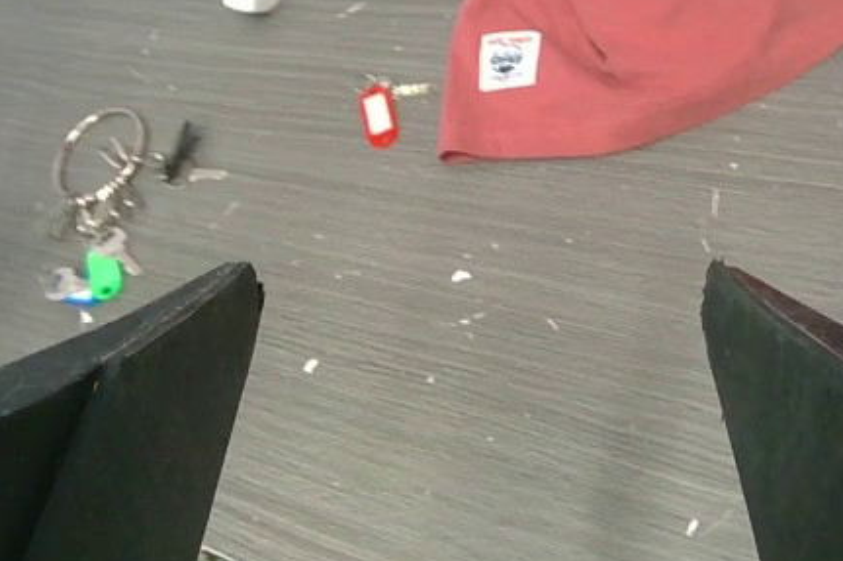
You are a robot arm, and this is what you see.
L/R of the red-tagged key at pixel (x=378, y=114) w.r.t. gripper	Left
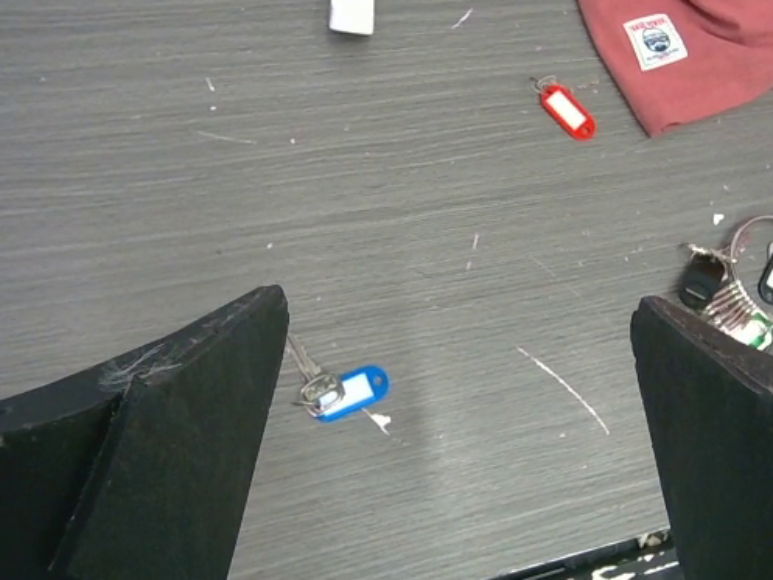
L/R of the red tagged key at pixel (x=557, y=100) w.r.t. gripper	Right
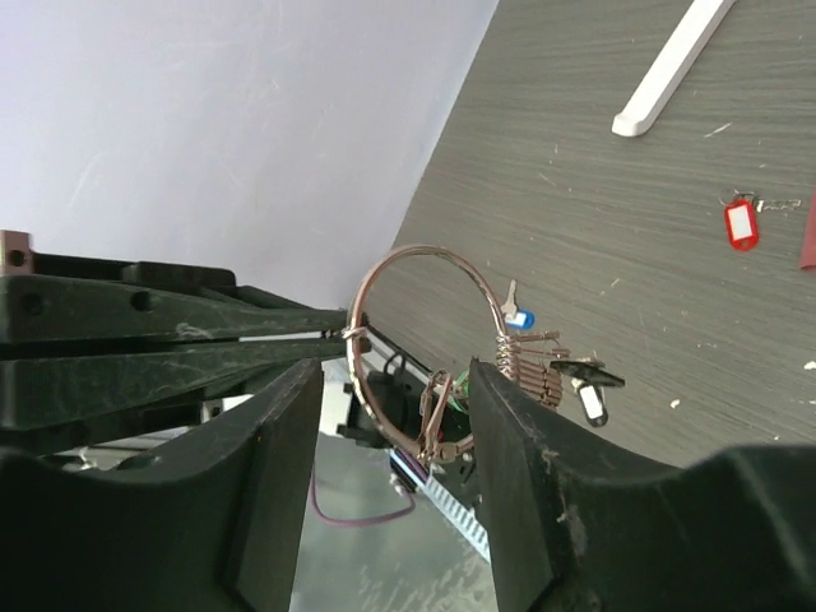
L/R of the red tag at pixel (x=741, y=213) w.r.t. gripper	Right
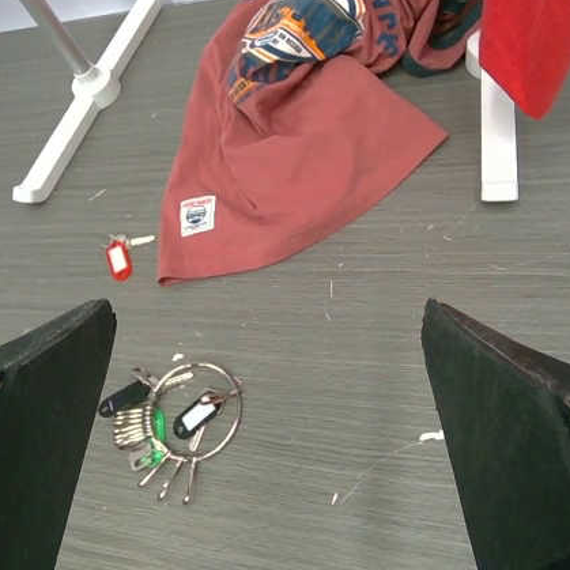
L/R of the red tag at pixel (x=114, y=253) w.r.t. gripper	Left
